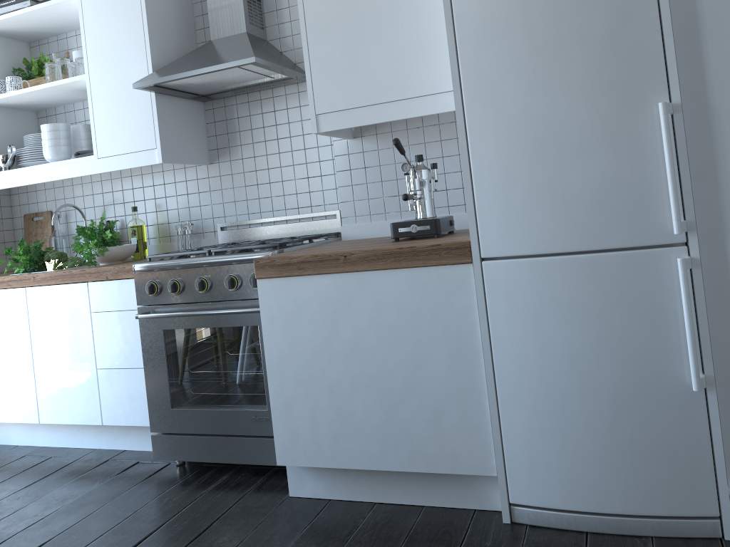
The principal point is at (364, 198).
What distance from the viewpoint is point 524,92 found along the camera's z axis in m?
1.86

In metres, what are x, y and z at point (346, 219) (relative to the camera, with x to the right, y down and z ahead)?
(-0.08, 0.09, 2.86)

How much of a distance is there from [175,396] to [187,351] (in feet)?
0.67

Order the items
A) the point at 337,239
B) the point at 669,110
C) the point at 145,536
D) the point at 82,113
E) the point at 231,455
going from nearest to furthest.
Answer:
the point at 669,110, the point at 145,536, the point at 231,455, the point at 337,239, the point at 82,113

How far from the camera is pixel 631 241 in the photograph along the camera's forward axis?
1766mm

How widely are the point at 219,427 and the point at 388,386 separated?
33.8 inches

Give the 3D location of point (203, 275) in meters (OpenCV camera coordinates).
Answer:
(-0.65, 0.31, 2.53)

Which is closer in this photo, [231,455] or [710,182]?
[710,182]

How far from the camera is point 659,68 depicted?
1.74 m

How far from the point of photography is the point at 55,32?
3.58 meters

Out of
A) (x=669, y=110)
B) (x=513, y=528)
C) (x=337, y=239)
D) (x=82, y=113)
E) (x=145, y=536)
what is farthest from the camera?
(x=82, y=113)

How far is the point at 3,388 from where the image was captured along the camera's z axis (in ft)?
10.4

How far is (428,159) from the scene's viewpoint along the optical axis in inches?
107

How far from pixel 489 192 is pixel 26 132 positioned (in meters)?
2.92

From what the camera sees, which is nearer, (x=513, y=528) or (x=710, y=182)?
(x=710, y=182)

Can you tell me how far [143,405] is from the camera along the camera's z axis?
112 inches

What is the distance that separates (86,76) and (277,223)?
1.18 meters

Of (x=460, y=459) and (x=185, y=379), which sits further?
(x=185, y=379)

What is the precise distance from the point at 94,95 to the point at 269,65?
3.26 ft

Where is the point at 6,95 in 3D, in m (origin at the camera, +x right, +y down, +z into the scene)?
(-1.87, -0.54, 3.28)

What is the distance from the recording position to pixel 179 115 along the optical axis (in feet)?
10.1

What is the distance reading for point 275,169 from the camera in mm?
3145

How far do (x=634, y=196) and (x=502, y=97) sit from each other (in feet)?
1.55
